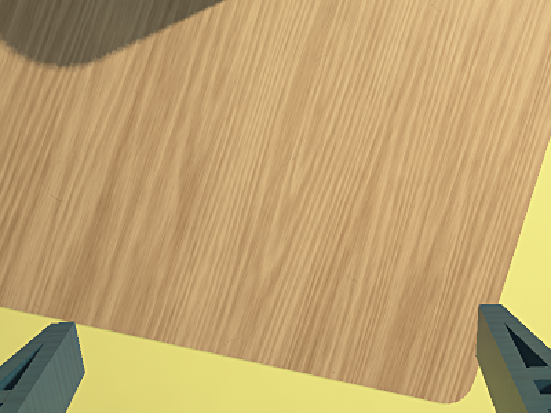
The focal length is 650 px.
From where the camera is, is the surface at column 87, row 212 the more distant one compared to the surface at column 485, row 333? (yes/no)
yes
Could you tell me how far apart the surface at column 87, row 212 and the surface at column 485, row 333 really are (metres)?
0.258 m
depth from camera for the surface at column 354, row 204
Answer in metres.
0.369 m
Let me know the depth of the surface at column 42, row 193. Answer in metres.
0.336 m
Find the real distance, not the image one, between the surface at column 42, row 193 and the surface at column 354, row 204. Answer in metres.
0.165 m
